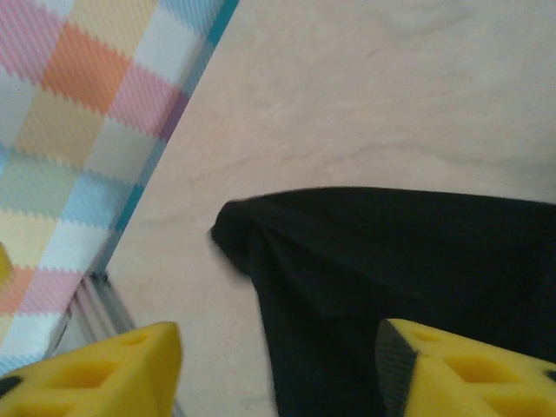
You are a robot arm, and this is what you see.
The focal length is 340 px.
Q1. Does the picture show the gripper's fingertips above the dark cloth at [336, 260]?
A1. No.

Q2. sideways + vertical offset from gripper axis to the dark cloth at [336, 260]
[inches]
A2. Go 1.9 inches right and 3.2 inches down.

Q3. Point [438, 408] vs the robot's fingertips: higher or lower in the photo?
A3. In the photo, point [438, 408] appears lower than the robot's fingertips.

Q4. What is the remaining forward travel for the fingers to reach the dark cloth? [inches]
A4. Still 6.2 inches.

